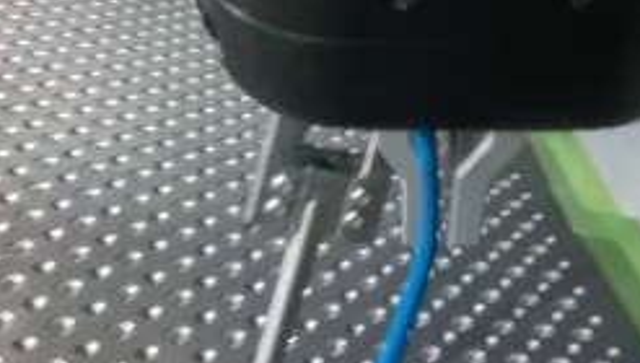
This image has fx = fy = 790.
Prompt: The spot at 104,14 vs the spot at 229,151: is the first one farther from the camera? (yes/no)
Response: Yes

Prompt: Relative to the spot at 382,195, how far back does the spot at 522,346 sit (inches)?
Response: Roughly 5.6 inches

Prompt: How far back from the lens is the thin upright post near 273,343 (inches)?
Response: Roughly 8.5 inches

Prompt: In three-dimensional space, how far apart are the thin upright post near 273,343 and the spot at 229,151 (inches)?
Response: Roughly 8.0 inches

Prompt: the depth at the spot at 384,185 (inches)?
Response: Roughly 7.5 inches

